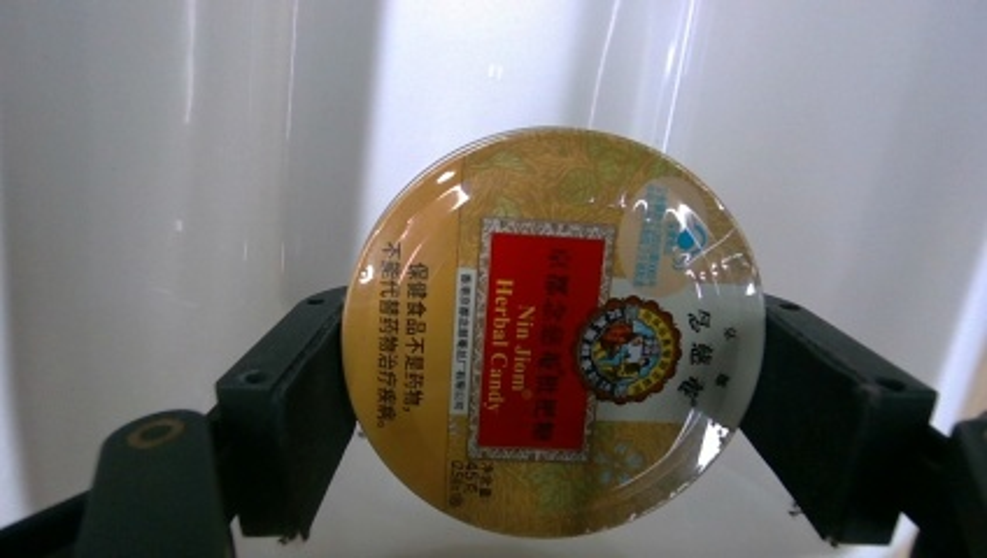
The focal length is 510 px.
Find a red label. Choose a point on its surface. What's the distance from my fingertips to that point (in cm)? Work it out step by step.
Where the fingertips would meet: at (532, 308), depth ≈ 11.2 cm
Red label: at (543, 287), depth ≈ 7.6 cm
Forward = object depth - fingertip depth = 7.6 - 11.2 = -3.6 cm
Right of the fingertips ≈ -0.1 cm
Down from the fingertips ≈ -0.5 cm
Distance = sqrt(forward^2 + right^2 + down^2) = sqrt((-3.6)^2 + (-0.1)^2 + (-0.5)^2) = 3.6 cm
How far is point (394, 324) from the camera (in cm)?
7.7
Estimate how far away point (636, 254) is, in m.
0.076
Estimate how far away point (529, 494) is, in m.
0.082
